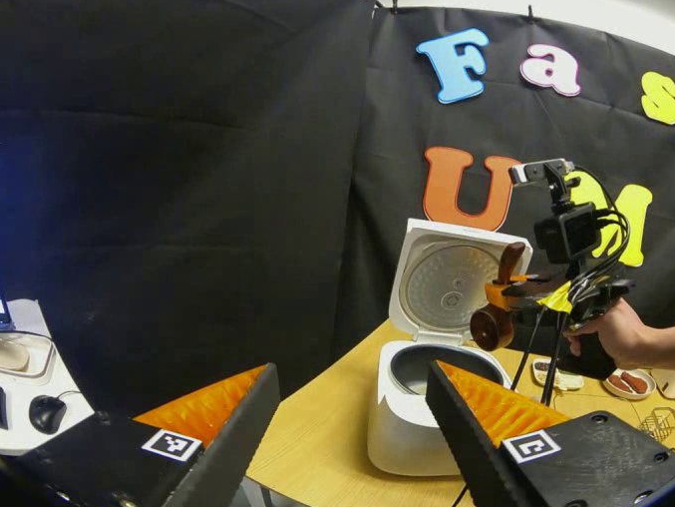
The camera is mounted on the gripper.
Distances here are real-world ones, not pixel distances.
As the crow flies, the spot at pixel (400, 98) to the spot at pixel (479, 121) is 28.0 centimetres.
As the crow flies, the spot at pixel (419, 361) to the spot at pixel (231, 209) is 57.7 centimetres.
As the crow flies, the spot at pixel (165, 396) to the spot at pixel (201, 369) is 15.2 centimetres.
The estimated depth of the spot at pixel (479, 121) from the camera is 84.5 centimetres.
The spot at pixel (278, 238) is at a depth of 87.0 centimetres.
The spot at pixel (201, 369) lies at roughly 78.3 centimetres from the camera.
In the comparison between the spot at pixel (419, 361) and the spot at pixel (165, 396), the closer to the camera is the spot at pixel (419, 361).
